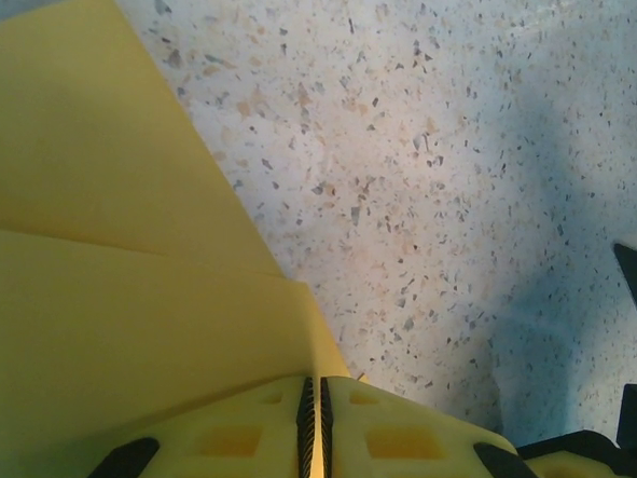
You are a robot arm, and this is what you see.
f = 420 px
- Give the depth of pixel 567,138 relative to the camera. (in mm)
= 155
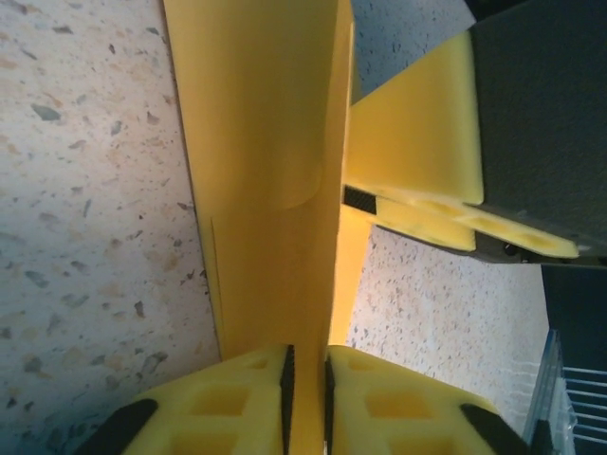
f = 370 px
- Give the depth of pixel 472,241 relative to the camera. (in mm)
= 133
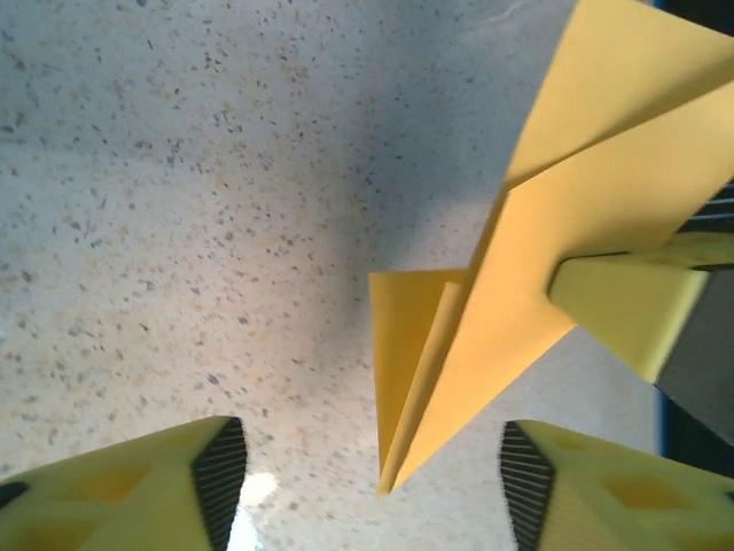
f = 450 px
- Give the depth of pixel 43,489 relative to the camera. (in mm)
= 62
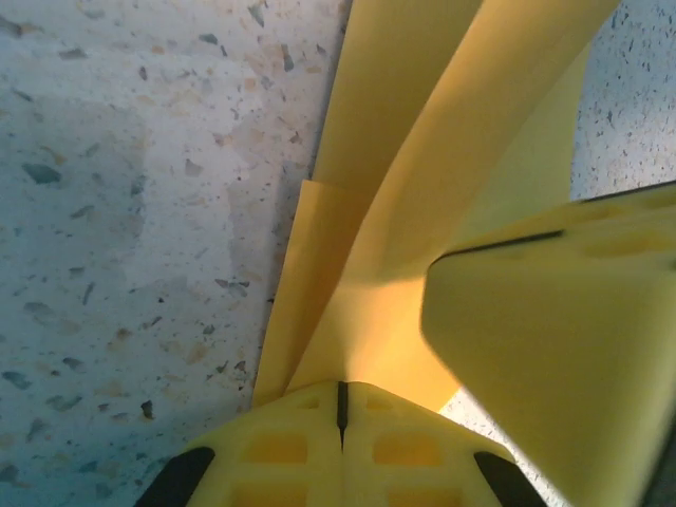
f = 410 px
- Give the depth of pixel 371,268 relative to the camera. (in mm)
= 89
